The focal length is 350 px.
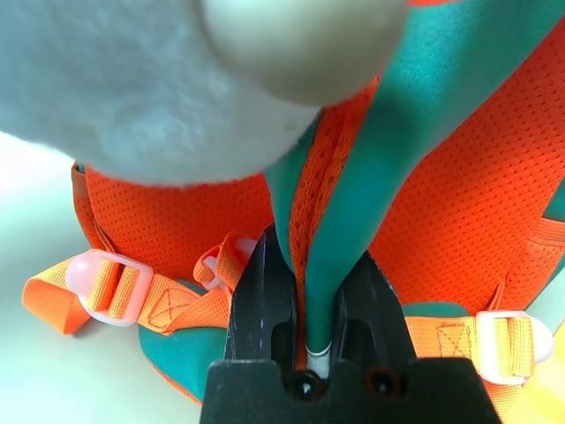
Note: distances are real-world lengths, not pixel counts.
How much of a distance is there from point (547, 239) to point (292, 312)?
4.32 inches

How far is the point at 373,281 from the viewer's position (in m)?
0.090

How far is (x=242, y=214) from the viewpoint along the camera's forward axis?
5.68 inches

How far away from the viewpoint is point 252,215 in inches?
5.64

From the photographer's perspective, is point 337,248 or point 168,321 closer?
point 337,248

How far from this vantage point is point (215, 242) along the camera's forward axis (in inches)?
6.09

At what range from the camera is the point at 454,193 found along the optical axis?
0.120m

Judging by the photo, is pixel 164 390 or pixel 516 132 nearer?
pixel 516 132

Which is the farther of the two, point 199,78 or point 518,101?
point 518,101

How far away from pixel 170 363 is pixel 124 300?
3.7 cm

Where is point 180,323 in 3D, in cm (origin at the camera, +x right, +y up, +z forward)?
(-4.6, -5.2, 16.2)

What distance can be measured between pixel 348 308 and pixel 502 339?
10.0 cm

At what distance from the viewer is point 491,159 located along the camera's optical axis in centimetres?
11.2

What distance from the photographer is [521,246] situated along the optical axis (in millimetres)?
129

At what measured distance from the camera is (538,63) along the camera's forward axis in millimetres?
99

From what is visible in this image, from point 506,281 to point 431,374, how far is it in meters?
0.099

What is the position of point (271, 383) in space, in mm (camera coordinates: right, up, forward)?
(-1, -30, 61)

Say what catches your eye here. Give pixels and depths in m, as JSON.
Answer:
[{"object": "orange webbing straps", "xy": [148, 301], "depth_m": 0.170}]
